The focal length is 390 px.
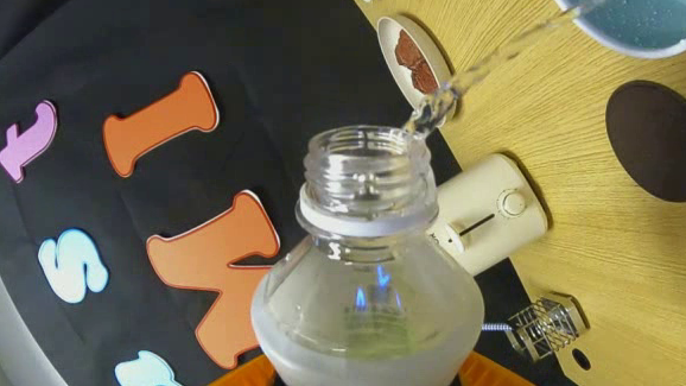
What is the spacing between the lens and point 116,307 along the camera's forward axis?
29.80 inches

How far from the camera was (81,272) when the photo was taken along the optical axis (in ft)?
2.531

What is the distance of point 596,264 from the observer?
344 mm

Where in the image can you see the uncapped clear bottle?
[364,301]

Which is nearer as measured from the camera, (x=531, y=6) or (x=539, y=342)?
(x=531, y=6)

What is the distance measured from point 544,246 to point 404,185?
0.451m

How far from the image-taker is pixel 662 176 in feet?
0.696

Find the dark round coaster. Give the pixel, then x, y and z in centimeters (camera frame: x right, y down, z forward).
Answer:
(659,140), at (21.9, -4.1, 20.3)

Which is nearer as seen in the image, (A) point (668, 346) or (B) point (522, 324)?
(A) point (668, 346)

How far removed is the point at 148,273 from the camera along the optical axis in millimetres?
748

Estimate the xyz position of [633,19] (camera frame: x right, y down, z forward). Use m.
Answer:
(0.121, -0.084, 0.114)

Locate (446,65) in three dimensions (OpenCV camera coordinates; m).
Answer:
(0.134, -0.190, 0.470)

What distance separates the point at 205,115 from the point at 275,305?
734mm

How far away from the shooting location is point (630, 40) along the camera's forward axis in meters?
0.109

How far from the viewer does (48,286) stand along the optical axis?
784mm

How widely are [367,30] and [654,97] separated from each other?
625 mm

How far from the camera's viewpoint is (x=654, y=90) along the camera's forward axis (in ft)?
0.612

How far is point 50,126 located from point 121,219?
384 mm

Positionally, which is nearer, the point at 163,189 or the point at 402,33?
the point at 402,33
